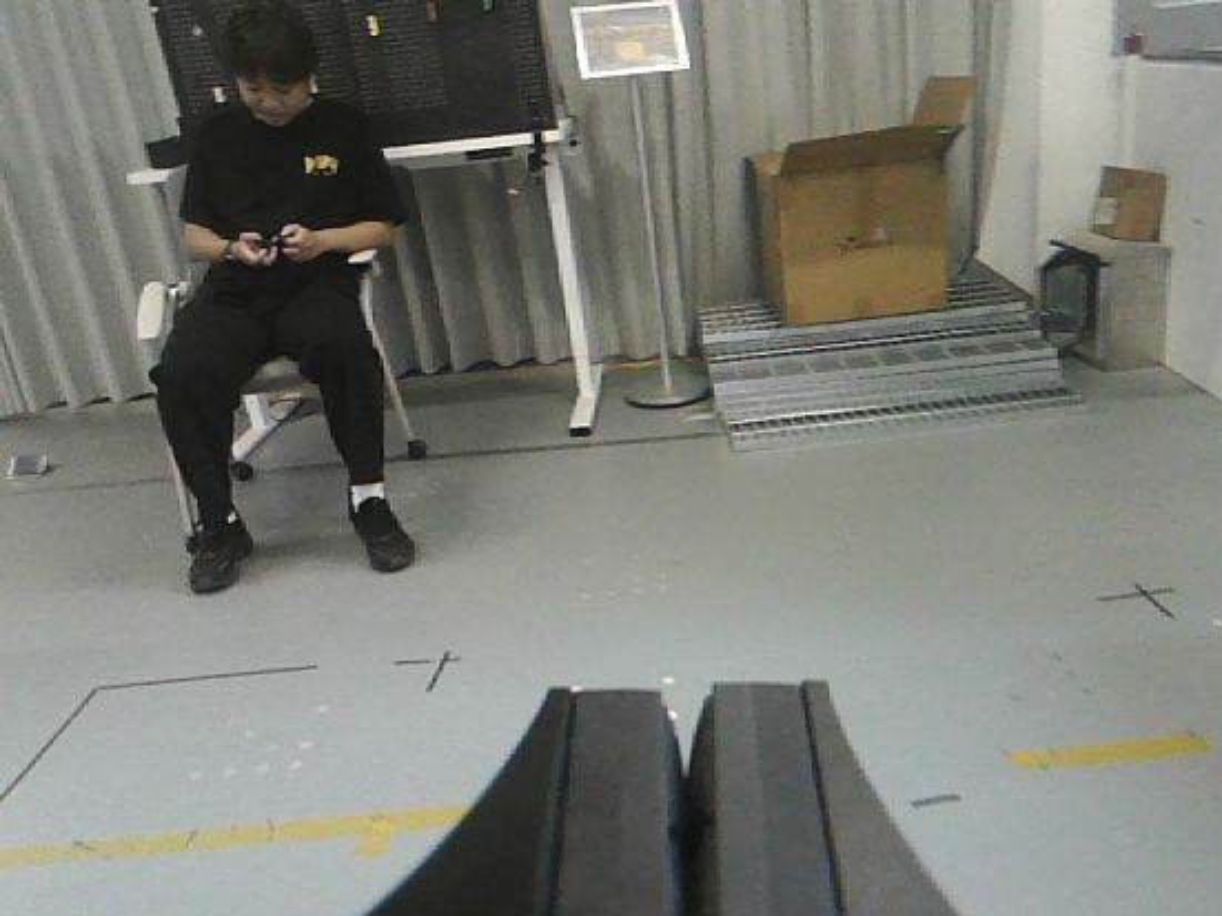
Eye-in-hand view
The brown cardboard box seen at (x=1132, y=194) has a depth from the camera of 3.19m.
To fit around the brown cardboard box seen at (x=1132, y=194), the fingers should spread 0.20m.
